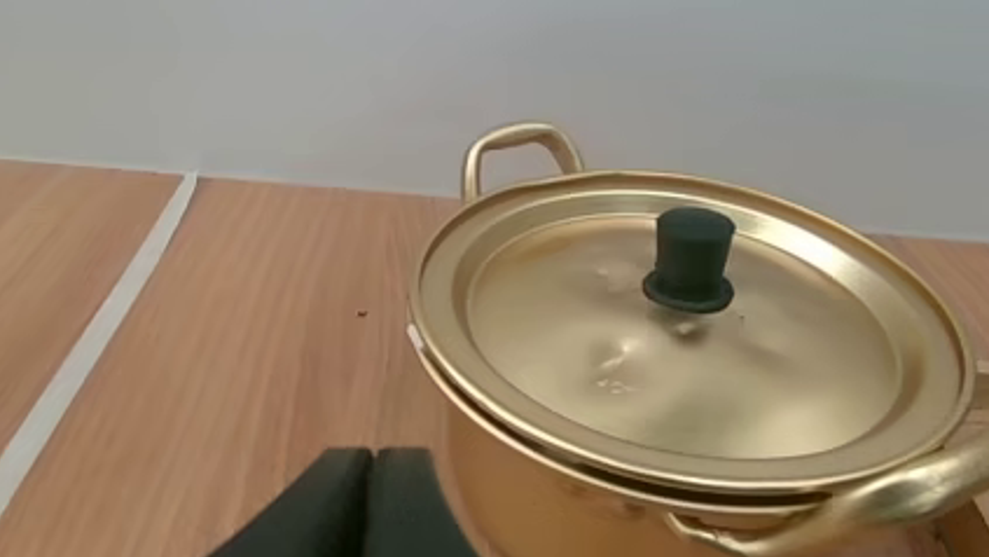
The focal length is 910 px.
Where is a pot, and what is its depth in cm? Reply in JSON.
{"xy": [648, 518], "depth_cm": 23.4}
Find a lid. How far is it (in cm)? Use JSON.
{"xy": [765, 382], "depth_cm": 25.4}
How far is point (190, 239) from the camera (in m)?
0.439
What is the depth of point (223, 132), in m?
0.482
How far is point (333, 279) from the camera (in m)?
0.419
